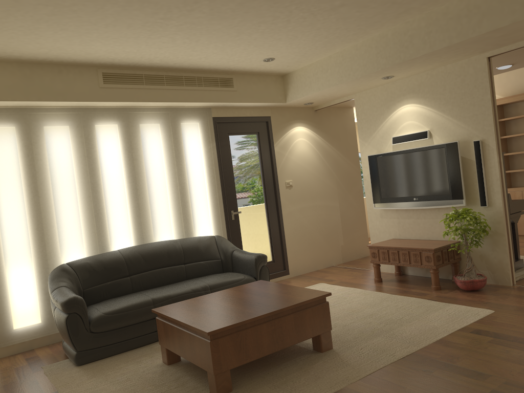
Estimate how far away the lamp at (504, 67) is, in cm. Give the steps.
Edges: (496, 68), (512, 65)
Physical size ≈ 21.7 cm
Apparent size = sqrt((512 - 496)^2 + (68 - 65)^2) = 16 px
Focal length ≈ 450 px
Depth = focal length * physical size / apparent size = 450 * 21.7 / 16 = 610.3 cm
